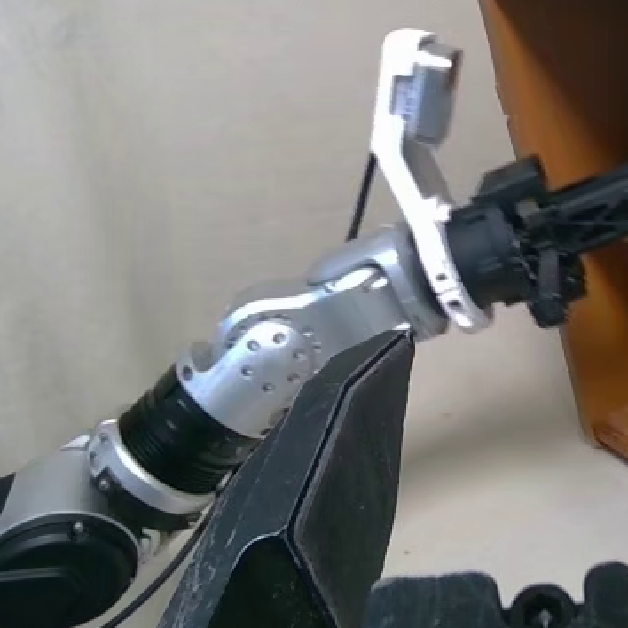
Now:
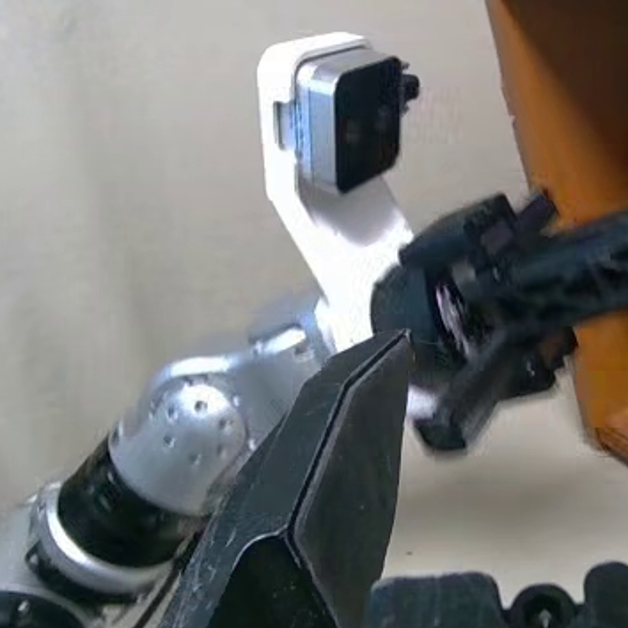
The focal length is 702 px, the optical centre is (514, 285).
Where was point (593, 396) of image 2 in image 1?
[590, 395]
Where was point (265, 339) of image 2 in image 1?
moved
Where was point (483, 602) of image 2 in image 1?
on the gripper
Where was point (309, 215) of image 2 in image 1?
moved
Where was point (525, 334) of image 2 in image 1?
moved
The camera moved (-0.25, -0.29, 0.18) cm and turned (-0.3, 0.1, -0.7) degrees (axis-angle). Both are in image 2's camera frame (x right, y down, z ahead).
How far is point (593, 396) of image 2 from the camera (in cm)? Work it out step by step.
Match in image 1: (590, 395)
Lens distortion: small
Without the rotation = (590, 395) rotated by (0.3, -0.1, 0.7) degrees = (587, 392)
Disparity in x = 587 - 593 = -6 px, too small to triangulate
Depth ~ 44.7 cm
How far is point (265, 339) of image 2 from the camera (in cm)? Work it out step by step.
Match in image 1: it moved, so can't triangulate
Depth ~ 25.6 cm
